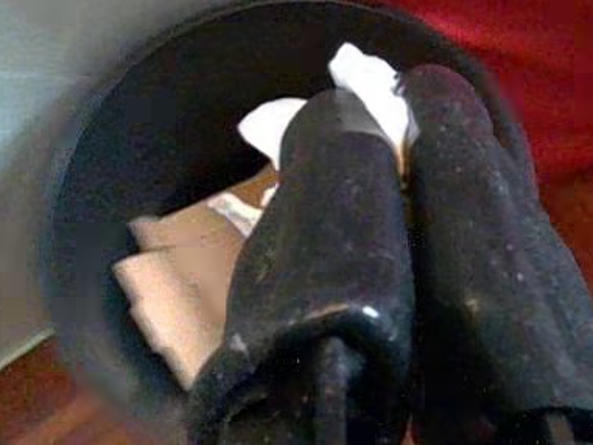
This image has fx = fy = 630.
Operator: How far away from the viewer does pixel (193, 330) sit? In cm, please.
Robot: 45.2
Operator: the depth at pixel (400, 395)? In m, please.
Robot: 0.061
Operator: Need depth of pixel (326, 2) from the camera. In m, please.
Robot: 0.418
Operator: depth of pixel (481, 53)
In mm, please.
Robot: 417
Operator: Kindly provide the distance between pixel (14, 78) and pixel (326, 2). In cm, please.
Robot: 20.4
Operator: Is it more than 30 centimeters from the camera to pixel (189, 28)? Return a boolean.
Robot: True
